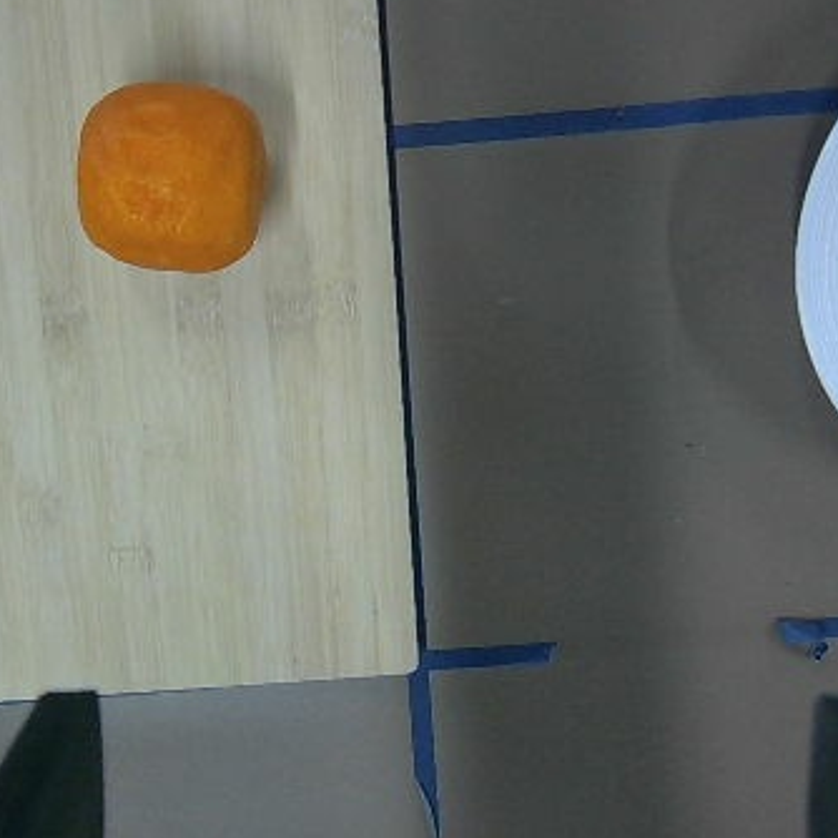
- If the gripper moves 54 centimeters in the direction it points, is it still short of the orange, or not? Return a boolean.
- False
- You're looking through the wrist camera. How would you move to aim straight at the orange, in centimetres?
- Left by 7.9 centimeters, up by 8.1 centimeters
